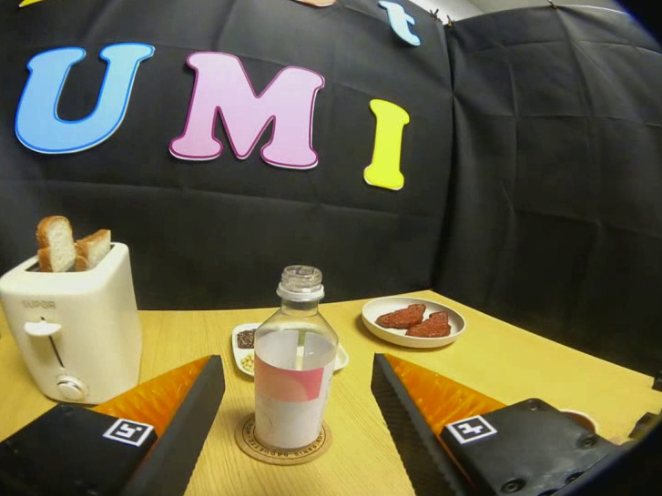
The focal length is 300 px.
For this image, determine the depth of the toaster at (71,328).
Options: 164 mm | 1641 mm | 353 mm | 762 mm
164 mm
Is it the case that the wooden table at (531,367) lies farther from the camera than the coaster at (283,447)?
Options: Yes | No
Yes
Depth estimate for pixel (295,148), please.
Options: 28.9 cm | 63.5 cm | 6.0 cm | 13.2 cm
63.5 cm
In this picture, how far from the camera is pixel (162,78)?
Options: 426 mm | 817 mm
426 mm
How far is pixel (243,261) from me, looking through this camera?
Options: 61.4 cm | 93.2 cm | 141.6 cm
61.4 cm
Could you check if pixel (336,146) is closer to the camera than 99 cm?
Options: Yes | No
Yes
